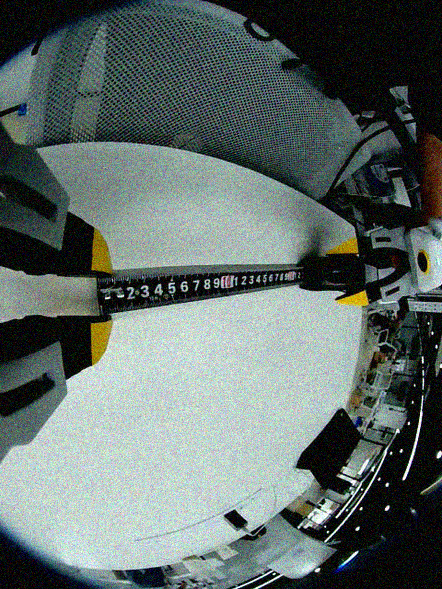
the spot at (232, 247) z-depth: 18 centimeters
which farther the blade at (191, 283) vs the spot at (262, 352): the spot at (262, 352)
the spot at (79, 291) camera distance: 11 centimeters
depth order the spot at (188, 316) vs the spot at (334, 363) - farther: the spot at (334, 363)
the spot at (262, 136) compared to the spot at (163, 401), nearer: the spot at (163, 401)
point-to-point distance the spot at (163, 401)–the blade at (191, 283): 11 centimeters
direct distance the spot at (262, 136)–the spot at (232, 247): 16 centimeters
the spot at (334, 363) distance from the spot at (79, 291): 44 centimeters
